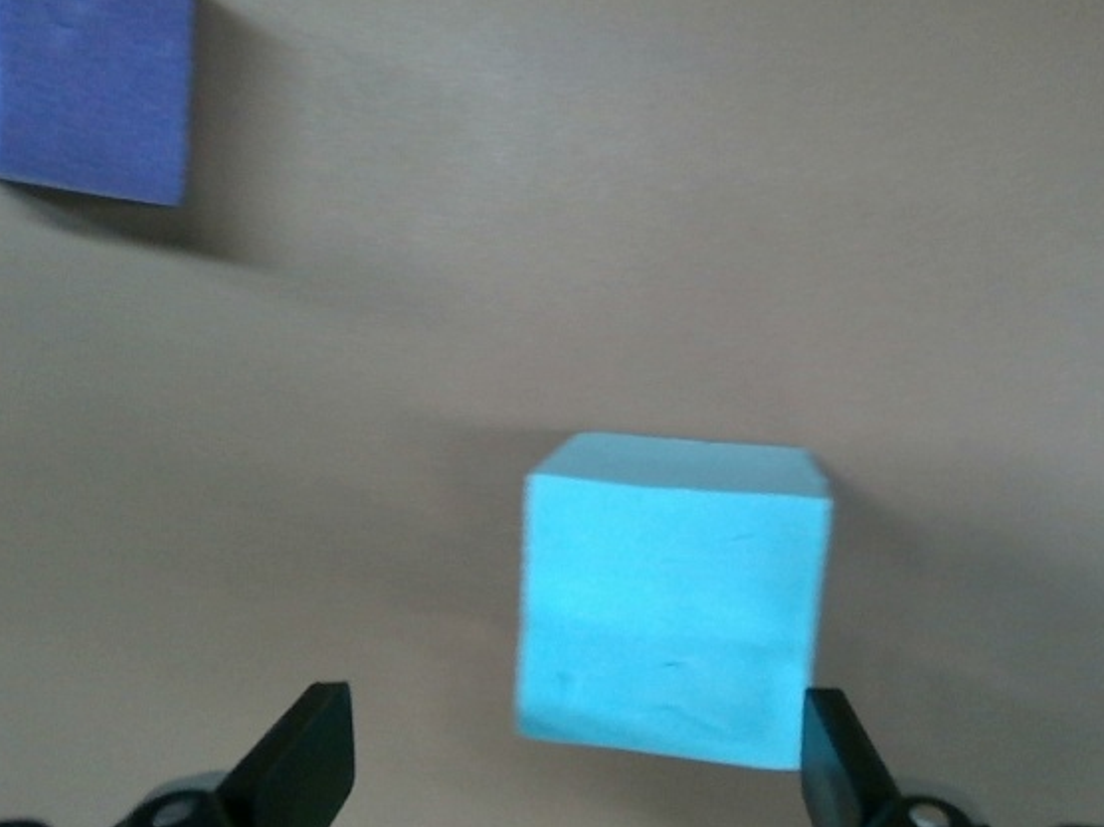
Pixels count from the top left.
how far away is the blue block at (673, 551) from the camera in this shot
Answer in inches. The blue block at (673, 551) sits about 6.2 in away.
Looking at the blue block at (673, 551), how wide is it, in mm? Just about 61 mm.
